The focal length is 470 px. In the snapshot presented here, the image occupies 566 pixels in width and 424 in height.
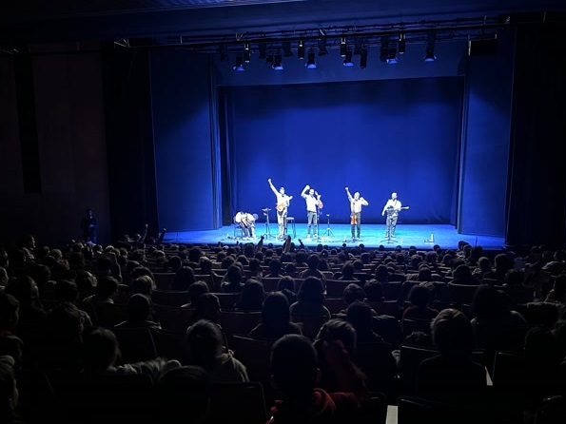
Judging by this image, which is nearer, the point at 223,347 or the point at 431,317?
the point at 223,347

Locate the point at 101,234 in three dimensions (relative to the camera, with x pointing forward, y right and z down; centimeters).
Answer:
(1637, -634, 78)

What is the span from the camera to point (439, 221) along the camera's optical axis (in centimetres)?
1908

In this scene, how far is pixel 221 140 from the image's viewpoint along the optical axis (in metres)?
19.2

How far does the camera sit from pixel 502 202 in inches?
605

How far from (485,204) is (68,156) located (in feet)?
46.6

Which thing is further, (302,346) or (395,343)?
(395,343)

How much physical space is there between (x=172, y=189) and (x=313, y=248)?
6051 millimetres

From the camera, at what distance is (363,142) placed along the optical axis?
19.4 metres

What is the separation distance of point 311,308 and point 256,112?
52.6 ft

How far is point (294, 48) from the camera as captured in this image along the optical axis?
15817 millimetres

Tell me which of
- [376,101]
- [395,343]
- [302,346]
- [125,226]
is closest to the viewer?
[302,346]

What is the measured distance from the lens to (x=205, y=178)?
17465mm

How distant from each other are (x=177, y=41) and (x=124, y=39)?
2.96m

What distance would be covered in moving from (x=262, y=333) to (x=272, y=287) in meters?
2.75

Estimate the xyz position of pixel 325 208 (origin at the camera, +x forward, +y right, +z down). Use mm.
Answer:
(20015, 1835, -143)

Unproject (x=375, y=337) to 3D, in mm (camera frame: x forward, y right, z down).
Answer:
(3730, 737, 1000)

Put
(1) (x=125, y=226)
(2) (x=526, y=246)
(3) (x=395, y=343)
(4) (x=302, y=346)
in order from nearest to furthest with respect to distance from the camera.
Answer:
(4) (x=302, y=346), (3) (x=395, y=343), (2) (x=526, y=246), (1) (x=125, y=226)

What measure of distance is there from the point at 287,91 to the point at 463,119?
7.12 m

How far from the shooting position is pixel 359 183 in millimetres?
19612

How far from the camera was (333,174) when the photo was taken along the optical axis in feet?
64.8

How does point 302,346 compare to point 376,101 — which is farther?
point 376,101

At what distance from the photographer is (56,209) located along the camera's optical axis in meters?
15.8
